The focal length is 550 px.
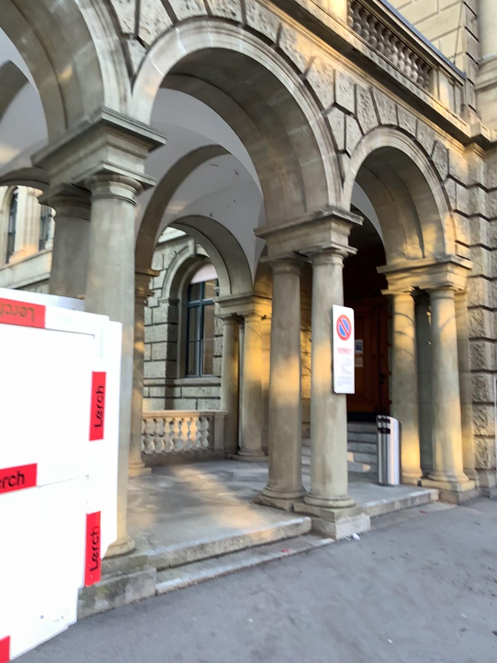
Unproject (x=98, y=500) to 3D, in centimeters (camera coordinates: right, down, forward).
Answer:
(-109, 128, 402)

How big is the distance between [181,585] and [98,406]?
1.59 m

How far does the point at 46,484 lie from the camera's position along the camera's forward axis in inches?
140

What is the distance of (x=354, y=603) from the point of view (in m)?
4.05

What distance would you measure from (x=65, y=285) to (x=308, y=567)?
3251 mm

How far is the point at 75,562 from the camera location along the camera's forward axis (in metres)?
3.80

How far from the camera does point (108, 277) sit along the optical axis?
4348 mm

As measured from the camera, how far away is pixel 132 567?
4.17 m

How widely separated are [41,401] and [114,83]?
2.70 m

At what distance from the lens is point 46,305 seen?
145 inches

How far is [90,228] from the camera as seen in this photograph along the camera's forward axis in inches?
177

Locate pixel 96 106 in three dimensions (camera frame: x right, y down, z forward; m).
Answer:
(-1.26, -1.80, 4.56)

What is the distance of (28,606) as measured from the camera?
3.42 metres

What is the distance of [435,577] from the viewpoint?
4.57m

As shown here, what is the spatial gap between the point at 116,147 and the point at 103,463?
2509mm

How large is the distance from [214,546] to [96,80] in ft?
13.5

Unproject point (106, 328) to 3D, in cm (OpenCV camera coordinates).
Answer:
(-105, 3, 409)
